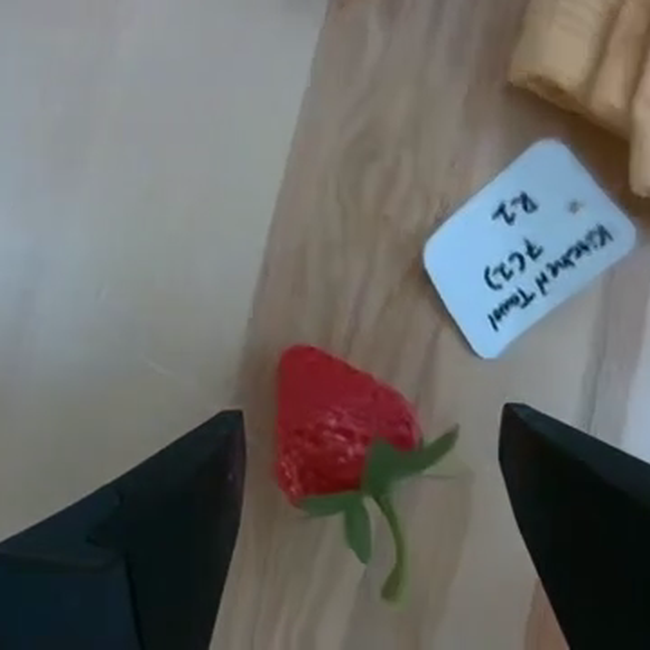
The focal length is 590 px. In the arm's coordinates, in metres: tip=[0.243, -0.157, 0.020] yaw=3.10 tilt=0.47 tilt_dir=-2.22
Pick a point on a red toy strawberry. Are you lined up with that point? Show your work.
Red toy strawberry: at (352, 448)
Where the gripper would land: (367, 432)
Gap right in the picture ≈ -0.003 m
Gap up in the picture ≈ -0.002 m
Picture right, in the arm's axes = (cos(yaw), sin(yaw)) = (cos(3.10), sin(3.10)) = (-0.999, 0.042)
Picture up, in the arm's axes = (-sin(yaw), cos(yaw)) = (-0.042, -0.999)
Move = gap right * picture right + gap up * picture up = -0.003 * (-0.999, 0.042) + (-0.002) * (-0.042, -0.999) = (0.003, 0.002) m
Goal = tip + move = (0.243, -0.157) + (0.003, 0.002) = (0.246, -0.155) m
Distance to move = sqrt(0.003^2 + 0.002^2) = 0.004 m
Lined up (within 0.02 m)? 0.004 < 0.02, so yes
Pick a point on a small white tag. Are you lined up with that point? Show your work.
Small white tag: at (537, 235)
Where the gripper would land: (367, 432)
Gap right in the picture ≈ 0.054 m
Gap up in the picture ≈ 0.044 m
Picture right, in the arm's axes = (cos(yaw), sin(yaw)) = (cos(3.10), sin(3.10)) = (-0.999, 0.042)
Picture up, in the arm's axes = (-sin(yaw), cos(yaw)) = (-0.042, -0.999)
Move = gap right * picture right + gap up * picture up = 0.054 * (-0.999, 0.042) + 0.044 * (-0.042, -0.999) = (-0.056, -0.042) m
Goal = tip + move = (0.243, -0.157) + (-0.056, -0.042) = (0.187, -0.199) m
Distance to move = sqrt((-0.056)^2 + (-0.042)^2) = 0.070 m
Lined up (within 0.02 m)? 0.070 >= 0.02, so no
